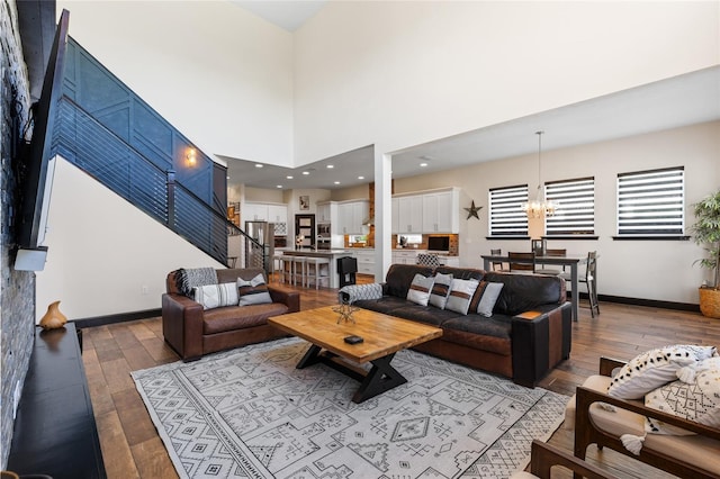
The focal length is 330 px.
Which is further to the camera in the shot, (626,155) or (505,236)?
(505,236)

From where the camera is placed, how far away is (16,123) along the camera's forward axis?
1.90 metres

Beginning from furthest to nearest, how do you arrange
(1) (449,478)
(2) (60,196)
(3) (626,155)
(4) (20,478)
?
(3) (626,155), (2) (60,196), (1) (449,478), (4) (20,478)

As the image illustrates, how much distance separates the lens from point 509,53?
13.7ft

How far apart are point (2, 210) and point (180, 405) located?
1792 millimetres

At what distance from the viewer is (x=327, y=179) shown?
31.7 feet

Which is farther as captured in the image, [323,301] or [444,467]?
[323,301]

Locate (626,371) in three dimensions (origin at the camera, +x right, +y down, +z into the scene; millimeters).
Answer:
(1315, 653, 1624)

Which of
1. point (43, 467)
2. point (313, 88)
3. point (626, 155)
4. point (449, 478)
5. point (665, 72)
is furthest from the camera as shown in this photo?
point (313, 88)

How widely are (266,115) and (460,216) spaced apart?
5330 mm

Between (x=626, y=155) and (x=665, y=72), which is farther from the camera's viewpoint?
(x=626, y=155)

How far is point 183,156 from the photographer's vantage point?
629cm

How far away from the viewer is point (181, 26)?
6.31 metres

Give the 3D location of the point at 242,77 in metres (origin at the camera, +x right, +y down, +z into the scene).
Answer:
(-2.52, -3.49, 7.05)

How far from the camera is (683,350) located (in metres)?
1.51

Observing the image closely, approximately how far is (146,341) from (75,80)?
4461 millimetres

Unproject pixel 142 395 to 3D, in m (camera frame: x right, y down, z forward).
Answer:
(-1.78, 1.27, 2.69)

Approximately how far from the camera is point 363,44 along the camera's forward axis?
241 inches

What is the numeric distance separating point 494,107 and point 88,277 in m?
6.13

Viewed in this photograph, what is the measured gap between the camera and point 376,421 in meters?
2.29

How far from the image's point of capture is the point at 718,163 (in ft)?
17.0

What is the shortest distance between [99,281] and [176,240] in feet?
3.82

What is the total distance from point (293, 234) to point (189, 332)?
27.9ft
